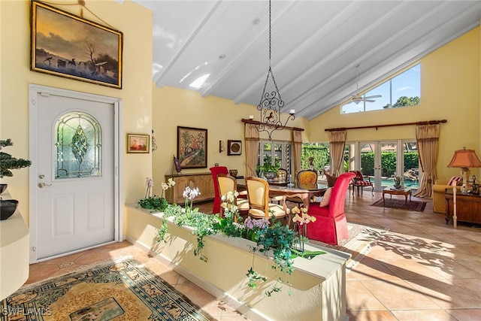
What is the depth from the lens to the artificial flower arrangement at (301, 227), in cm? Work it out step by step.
Opposite edges: (300, 206), (301, 254)
Actual span across the view ≈ 37.3 cm
Apparent span = √((301 - 300)² + (254 - 206)²) = 48 px
Focal length ≈ 240 px
Distance from the camera = focal length · actual span / apparent span = 240 · 37.3 / 48 = 186.5 cm
